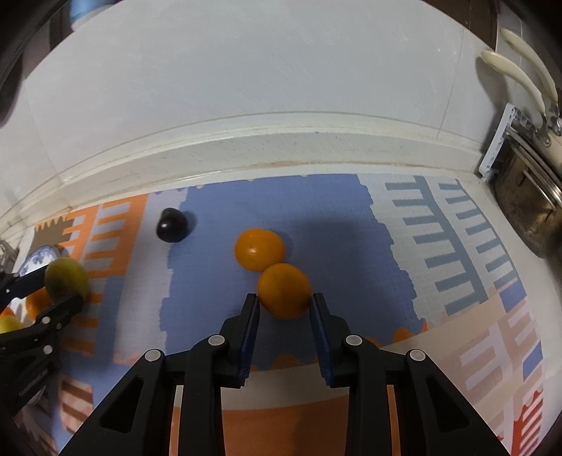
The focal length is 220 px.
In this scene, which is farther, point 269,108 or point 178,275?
point 269,108

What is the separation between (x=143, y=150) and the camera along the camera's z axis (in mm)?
203

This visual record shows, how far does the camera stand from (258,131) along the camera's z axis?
8.38 inches

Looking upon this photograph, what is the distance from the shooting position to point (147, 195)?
209mm

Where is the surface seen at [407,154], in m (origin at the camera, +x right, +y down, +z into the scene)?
(0.169, -0.120, 0.247)

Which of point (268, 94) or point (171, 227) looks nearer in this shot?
point (171, 227)

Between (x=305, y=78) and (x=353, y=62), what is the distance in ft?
0.19

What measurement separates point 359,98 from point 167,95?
0.693 feet

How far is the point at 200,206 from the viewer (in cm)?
19.9

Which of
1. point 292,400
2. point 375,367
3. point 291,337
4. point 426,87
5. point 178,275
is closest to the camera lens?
point 375,367

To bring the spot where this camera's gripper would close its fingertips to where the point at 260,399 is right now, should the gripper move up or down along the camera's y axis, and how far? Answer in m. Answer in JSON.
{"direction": "down", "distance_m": 0.059}

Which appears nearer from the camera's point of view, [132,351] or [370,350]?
[370,350]

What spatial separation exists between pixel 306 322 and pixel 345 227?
0.299 ft

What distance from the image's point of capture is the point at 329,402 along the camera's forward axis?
0.10 m

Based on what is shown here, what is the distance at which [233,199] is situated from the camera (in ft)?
0.67

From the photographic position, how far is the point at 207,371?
0.190 ft

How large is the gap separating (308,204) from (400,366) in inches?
6.39

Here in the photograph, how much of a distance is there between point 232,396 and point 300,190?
18.7cm

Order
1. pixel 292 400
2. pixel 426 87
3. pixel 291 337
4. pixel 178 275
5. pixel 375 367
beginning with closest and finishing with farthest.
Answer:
pixel 375 367, pixel 292 400, pixel 291 337, pixel 178 275, pixel 426 87

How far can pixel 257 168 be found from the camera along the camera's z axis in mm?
234

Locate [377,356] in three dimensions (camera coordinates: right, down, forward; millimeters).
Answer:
(33, 41, 64)

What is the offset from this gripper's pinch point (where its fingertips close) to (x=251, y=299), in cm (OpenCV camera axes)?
(-1.8, -0.7, -2.2)

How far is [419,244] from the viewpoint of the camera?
0.575 feet

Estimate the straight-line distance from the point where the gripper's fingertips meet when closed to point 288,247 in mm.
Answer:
54

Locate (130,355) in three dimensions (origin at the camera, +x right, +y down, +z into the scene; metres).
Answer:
(-0.113, 0.084, 0.113)

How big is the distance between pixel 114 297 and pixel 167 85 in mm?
211

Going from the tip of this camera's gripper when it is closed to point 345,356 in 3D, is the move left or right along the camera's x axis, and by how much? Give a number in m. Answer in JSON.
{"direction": "right", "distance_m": 0.022}
